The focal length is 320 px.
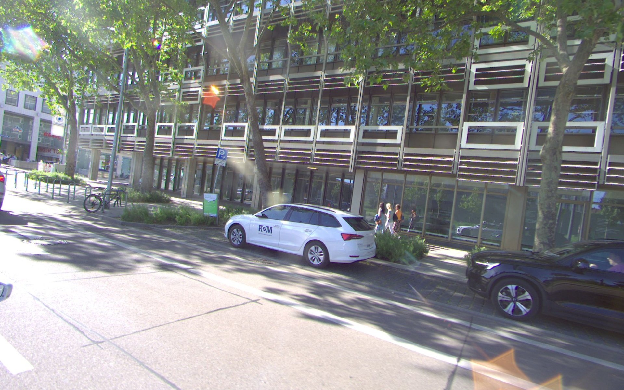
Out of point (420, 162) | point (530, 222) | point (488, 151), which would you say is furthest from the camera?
point (530, 222)

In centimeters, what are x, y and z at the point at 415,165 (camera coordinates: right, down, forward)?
(515, -185, 1623)

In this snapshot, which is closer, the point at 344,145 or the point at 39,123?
the point at 344,145

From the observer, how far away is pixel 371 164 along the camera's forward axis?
57.1ft

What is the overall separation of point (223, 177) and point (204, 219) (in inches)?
622

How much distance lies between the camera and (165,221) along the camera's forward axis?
1174 centimetres

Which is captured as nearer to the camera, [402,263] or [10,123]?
[402,263]

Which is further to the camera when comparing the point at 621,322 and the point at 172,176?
the point at 172,176

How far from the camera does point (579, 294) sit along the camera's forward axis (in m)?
5.28

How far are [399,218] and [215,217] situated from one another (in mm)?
8029

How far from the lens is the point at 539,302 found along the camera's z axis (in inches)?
218

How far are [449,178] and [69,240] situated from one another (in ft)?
50.4

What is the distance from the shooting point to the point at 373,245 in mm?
8583

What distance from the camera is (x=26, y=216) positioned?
945 centimetres

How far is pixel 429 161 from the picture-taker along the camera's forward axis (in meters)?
15.9

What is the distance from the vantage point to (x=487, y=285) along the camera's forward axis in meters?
6.05

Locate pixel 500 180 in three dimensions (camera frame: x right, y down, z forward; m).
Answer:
(7.90, -0.93, 13.52)

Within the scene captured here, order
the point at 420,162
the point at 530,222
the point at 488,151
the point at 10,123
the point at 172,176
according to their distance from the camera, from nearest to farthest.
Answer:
1. the point at 488,151
2. the point at 420,162
3. the point at 530,222
4. the point at 172,176
5. the point at 10,123

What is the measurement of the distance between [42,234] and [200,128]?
735 inches

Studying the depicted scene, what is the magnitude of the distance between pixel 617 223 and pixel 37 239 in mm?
25935

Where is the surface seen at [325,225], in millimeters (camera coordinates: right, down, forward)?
(293, 520, 7940)

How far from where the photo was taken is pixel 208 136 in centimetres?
2410

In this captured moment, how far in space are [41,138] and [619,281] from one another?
84484 millimetres
